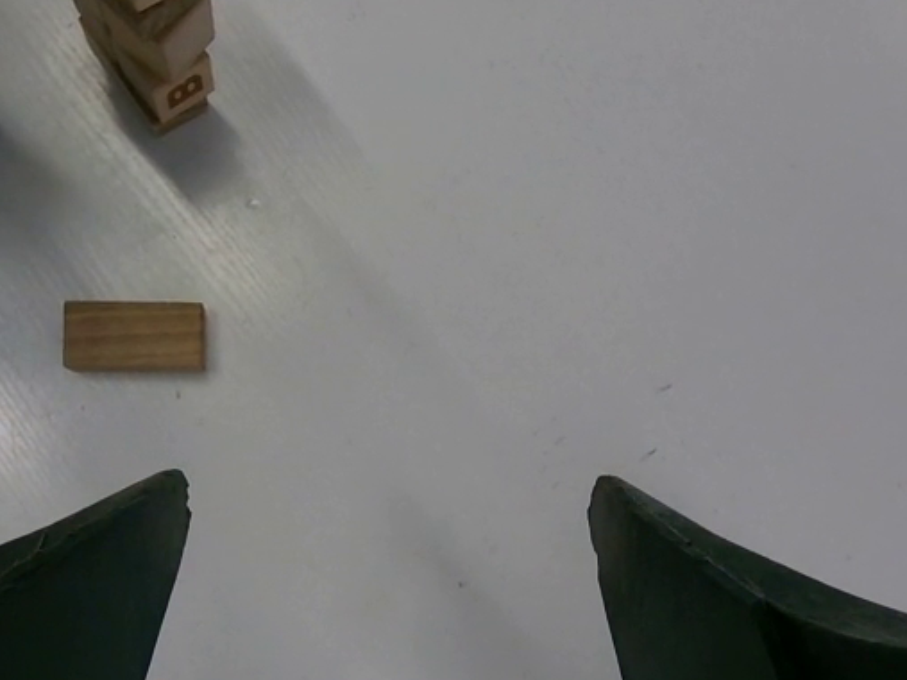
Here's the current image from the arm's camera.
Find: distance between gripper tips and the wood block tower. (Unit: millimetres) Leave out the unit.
208
